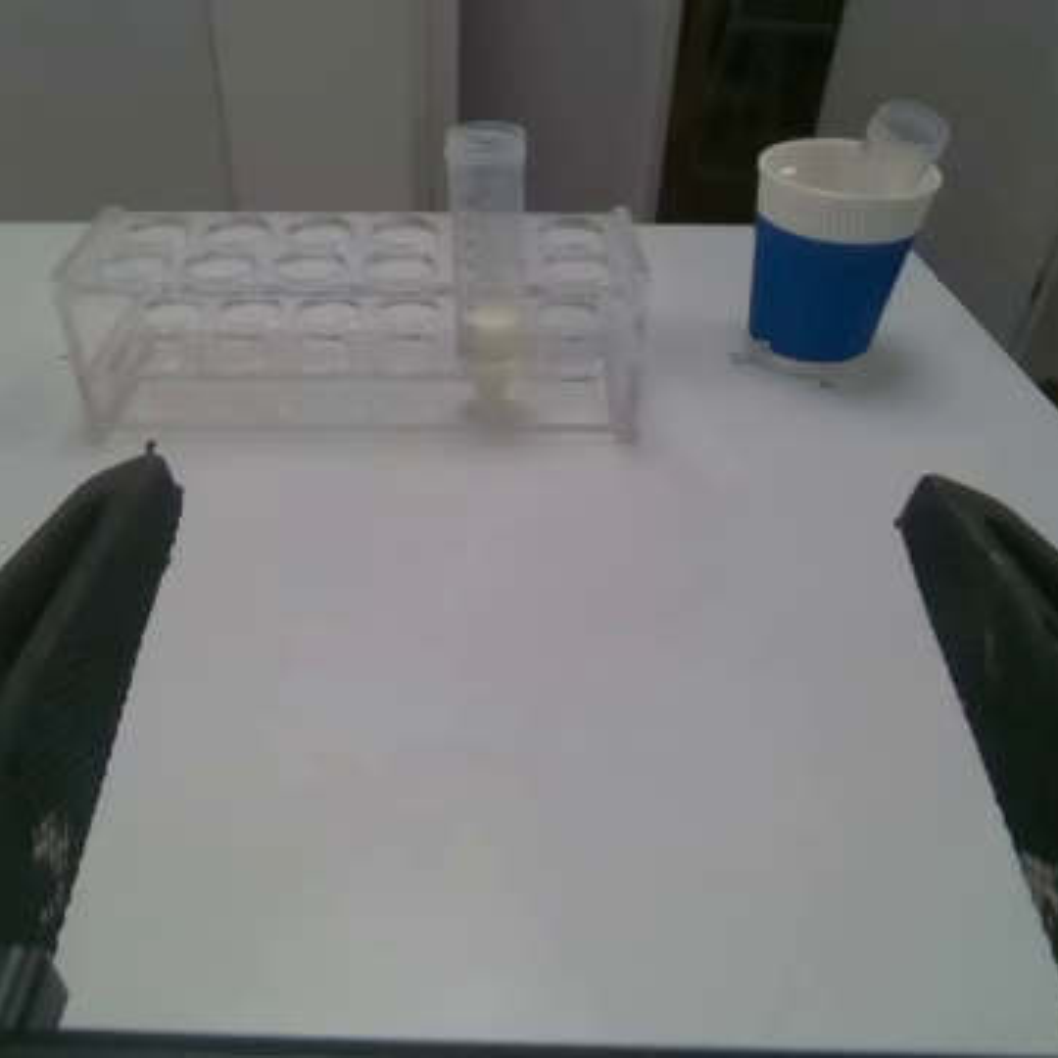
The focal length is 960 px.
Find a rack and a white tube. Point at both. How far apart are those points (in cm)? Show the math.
Rack: pixel (295, 295), depth ≈ 38.8 cm
White tube: pixel (489, 239), depth ≈ 37.2 cm
Gap across the image ≈ 8.0 cm
Depth gap = 38.8 − 37.2 = 1.6 cm
Distance = √(gap across the image² + depth gap²) = √(8.0² + 1.6²) = 8.2 cm
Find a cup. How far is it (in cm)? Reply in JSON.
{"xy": [839, 251], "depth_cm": 41.1}
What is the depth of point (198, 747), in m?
0.289
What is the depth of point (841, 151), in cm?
44.3
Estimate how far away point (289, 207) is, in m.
1.285
